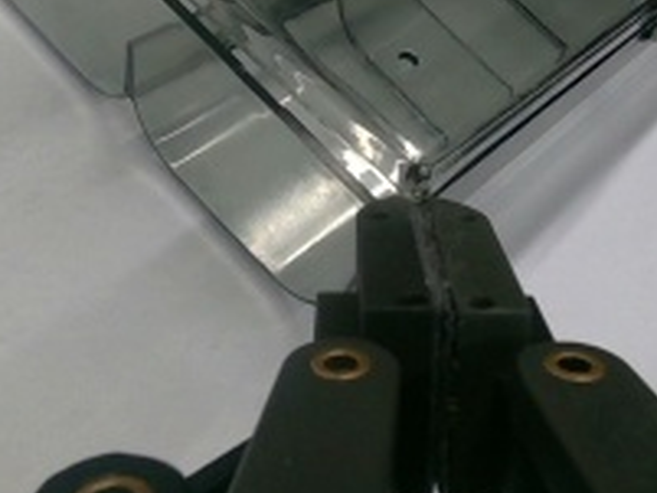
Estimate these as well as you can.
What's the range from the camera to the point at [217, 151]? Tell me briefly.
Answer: It's roughly 0.155 m from the lens.
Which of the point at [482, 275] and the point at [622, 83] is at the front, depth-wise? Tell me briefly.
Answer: The closer one is the point at [482, 275].
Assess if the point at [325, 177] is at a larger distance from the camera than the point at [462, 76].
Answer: Nope
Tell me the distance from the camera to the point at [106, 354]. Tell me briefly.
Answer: Close to 0.130 m.
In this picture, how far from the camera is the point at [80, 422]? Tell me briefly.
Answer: I'd say 0.123 m.
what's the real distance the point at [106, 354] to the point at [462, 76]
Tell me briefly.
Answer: Somewhere around 0.115 m.
